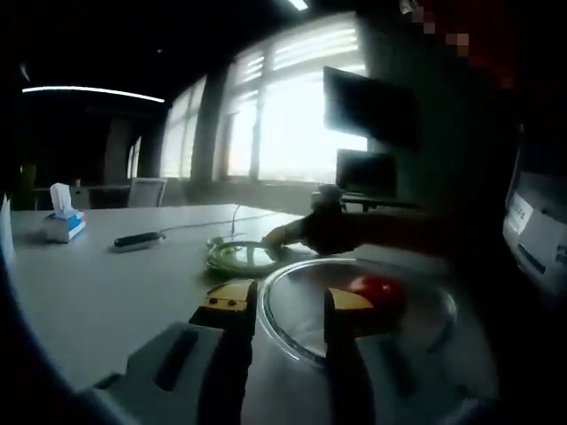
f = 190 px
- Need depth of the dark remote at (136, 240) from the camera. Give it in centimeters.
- I'd say 30.1 cm.
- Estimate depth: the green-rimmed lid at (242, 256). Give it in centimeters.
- About 34.7 cm from the camera.
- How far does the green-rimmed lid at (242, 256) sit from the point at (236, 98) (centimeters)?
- Estimated: 224.8 cm.
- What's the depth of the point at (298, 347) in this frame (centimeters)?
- 7.9 cm from the camera.
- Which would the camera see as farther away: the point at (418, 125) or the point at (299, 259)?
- The point at (418, 125) is farther.
